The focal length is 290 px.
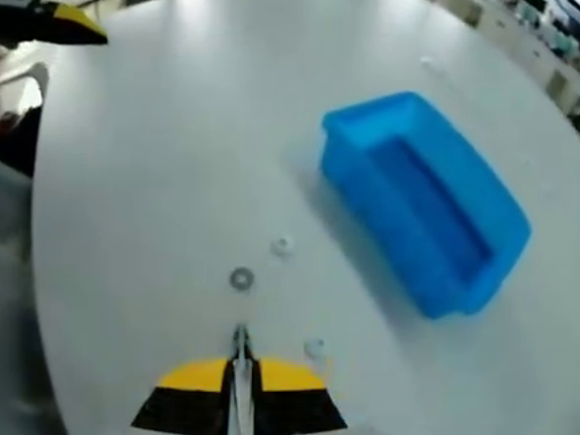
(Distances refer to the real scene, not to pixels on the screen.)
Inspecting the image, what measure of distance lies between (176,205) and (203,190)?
0.98 inches

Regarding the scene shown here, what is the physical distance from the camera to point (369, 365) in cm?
17.2

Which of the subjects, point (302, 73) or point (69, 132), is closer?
point (69, 132)

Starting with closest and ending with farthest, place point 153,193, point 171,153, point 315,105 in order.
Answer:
point 153,193 < point 171,153 < point 315,105

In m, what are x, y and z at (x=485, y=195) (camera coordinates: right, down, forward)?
(0.178, -0.019, 0.216)

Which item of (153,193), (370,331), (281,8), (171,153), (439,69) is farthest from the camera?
(281,8)

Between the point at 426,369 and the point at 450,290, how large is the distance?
0.065 m

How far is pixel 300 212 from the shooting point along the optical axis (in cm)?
22.3

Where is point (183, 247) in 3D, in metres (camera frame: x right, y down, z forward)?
(-0.076, 0.022, 0.195)

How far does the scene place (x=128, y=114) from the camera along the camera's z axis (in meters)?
0.258

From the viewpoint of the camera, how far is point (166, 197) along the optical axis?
21.3 centimetres

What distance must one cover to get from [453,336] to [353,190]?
0.470 feet

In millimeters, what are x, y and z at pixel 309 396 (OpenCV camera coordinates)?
(8, 54, 76)

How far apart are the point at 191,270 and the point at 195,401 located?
0.129 metres

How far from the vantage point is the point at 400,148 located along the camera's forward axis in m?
0.270

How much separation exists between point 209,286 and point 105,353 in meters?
0.088

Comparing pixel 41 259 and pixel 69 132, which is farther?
pixel 69 132

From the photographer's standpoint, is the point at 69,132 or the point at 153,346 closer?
the point at 153,346

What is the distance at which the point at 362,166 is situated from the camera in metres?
0.194

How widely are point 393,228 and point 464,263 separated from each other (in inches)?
3.63

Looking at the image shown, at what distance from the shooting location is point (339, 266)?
205 millimetres

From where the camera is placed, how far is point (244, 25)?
390 millimetres

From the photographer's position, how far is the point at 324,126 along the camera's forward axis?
0.202 m
